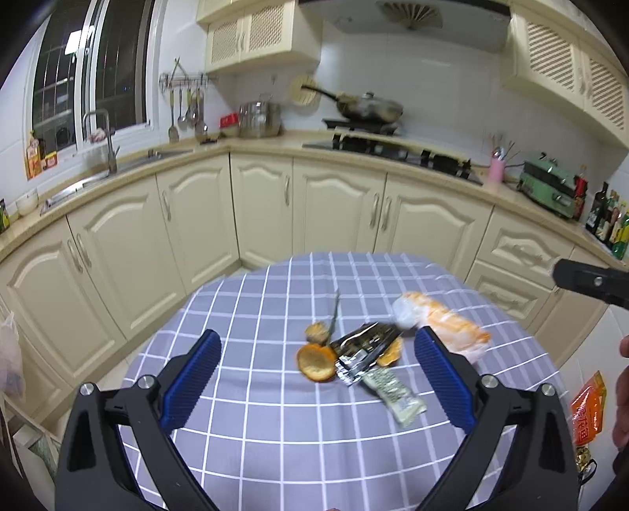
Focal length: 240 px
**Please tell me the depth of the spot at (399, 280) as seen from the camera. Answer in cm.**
36 cm

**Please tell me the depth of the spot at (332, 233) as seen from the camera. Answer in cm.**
105 cm

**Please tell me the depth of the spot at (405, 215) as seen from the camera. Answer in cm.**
84 cm

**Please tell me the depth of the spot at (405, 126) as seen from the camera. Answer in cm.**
114 cm

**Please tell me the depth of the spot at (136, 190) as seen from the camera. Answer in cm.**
74 cm

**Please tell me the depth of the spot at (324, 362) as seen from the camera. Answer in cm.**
22 cm

